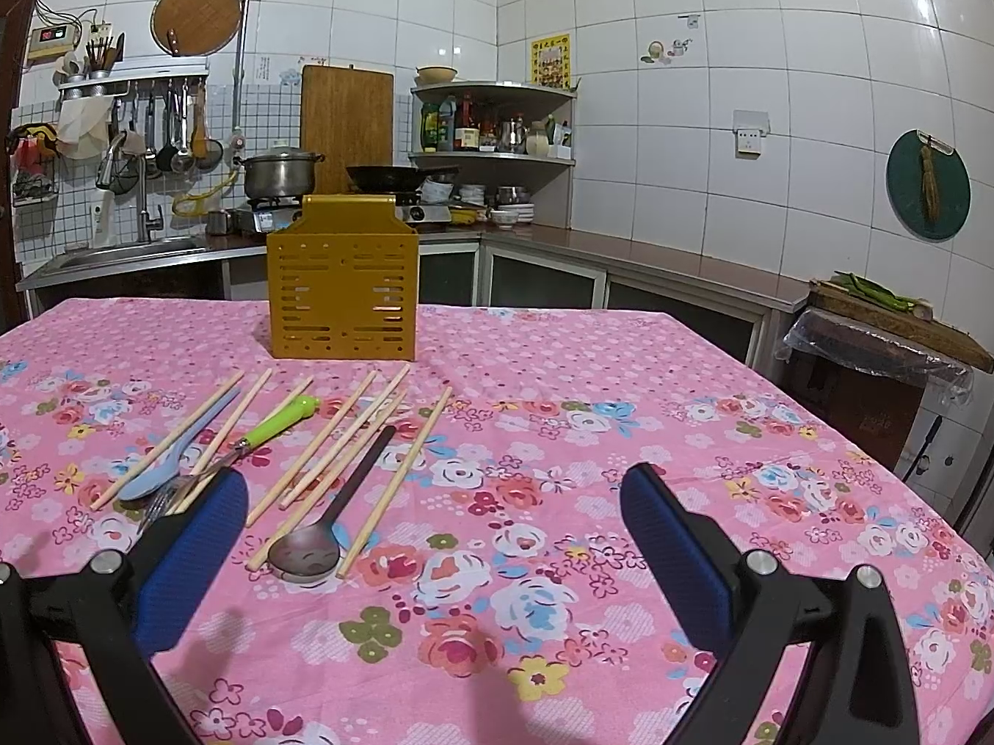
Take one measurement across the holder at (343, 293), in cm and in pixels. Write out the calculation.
Physical size ≈ 15.4 cm
Opposite edges: (267, 277), (419, 277)
Size in the image = 419 - 267 = 152 px
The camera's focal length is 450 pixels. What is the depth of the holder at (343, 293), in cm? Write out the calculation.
Distance from the camera = focal length × physical size / size in the image = 450 × 15.4 / 152 = 45.6 cm
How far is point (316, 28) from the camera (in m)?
1.559
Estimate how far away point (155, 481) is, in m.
0.237
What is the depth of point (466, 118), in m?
1.826
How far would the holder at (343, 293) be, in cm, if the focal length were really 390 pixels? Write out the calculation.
Distance from the camera = focal length × physical size / size in the image = 390 × 15.4 / 152 = 39.5 cm
